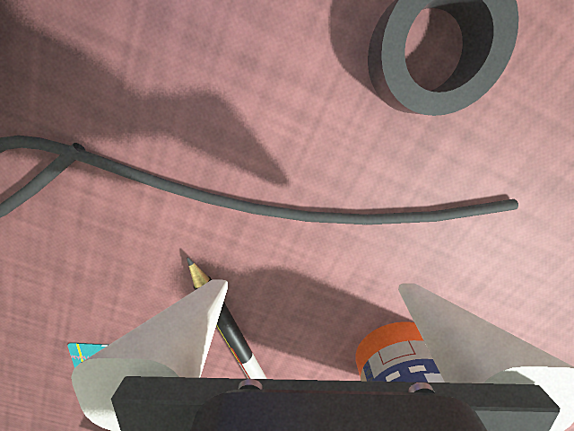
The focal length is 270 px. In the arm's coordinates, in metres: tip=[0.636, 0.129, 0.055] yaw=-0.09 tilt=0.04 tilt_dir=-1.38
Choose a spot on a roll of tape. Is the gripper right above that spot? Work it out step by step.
Roll of tape: pixel (473, 68)
Spot straight below the gripper: (305, 229)
Error right in the image ≈ 0.062 m
Error up in the image ≈ 0.078 m
Image right, in the arm's axes = (cos(yaw), sin(yaw)) = (cos(-0.09), sin(-0.09)) = (0.996, -0.090)
Image up, in the arm's axes = (-sin(yaw), cos(yaw)) = (0.090, 0.996)
Move = error right × image right + error up × image up = 0.062 × (0.996, -0.090) + 0.078 × (0.090, 0.996) = (0.069, 0.072) m
Goal = tip + move = (0.636, 0.129) + (0.069, 0.072) = (0.705, 0.201) m
Length of the move = √(0.069² + 0.072²) = 0.100 m
Lined up (within 0.02 m)? 0.100 ≥ 0.02, so no
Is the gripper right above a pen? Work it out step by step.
Pen: pixel (230, 330)
Spot straight below the gripper: (305, 229)
Error right in the image ≈ -0.044 m
Error up in the image ≈ -0.065 m
Image right, in the arm's axes = (cos(yaw), sin(yaw)) = (cos(-0.09), sin(-0.09)) = (0.996, -0.090)
Image up, in the arm's axes = (-sin(yaw), cos(yaw)) = (0.090, 0.996)
Move = error right × image right + error up × image up = -0.044 × (0.996, -0.090) + (-0.065) × (0.090, 0.996) = (-0.050, -0.061) m
Goal = tip + move = (0.636, 0.129) + (-0.050, -0.061) = (0.586, 0.068) m
Length of the move = √((-0.050)² + (-0.061)²) = 0.079 m
Lined up (within 0.02 m)? 0.079 ≥ 0.02, so no
